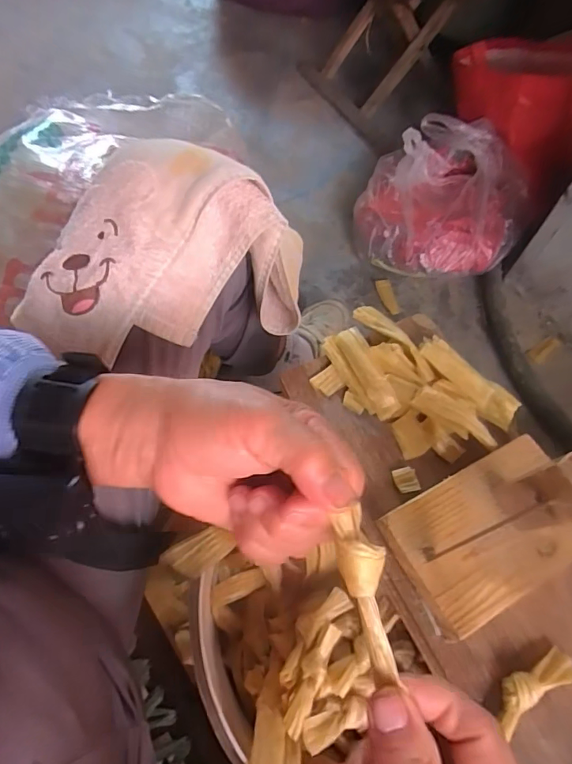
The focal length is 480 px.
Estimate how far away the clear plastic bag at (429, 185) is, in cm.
90.2
